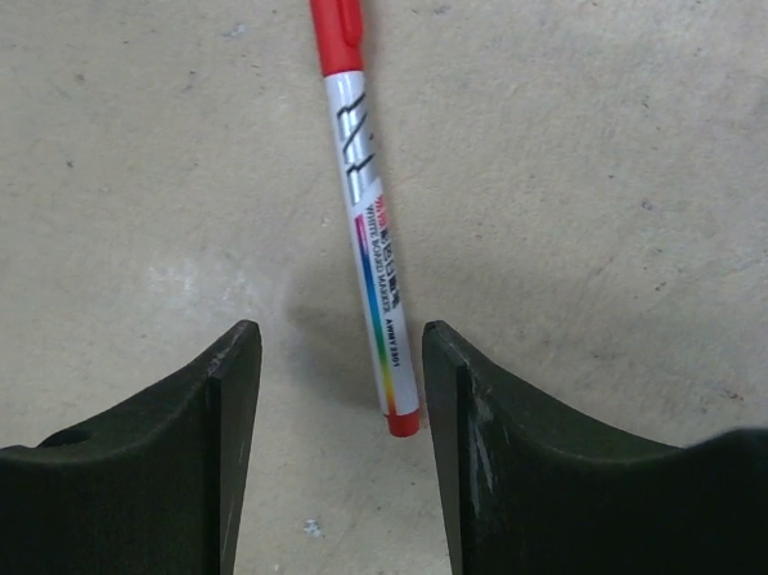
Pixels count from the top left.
Q1. distance from camera to the small red cap at <403, 423>?
A) 16.3 centimetres
B) 8.0 centimetres
C) 3.9 centimetres
A1. A

Q2. need to line the fingers up with the marker at <391, 385>, which way, left or right?
A) right
B) left
A2. A

Q3. What lateral correction lines the TCP up with the small red cap at <403, 423>? Report lengths in centimeters.
A3. 1.8 centimetres right

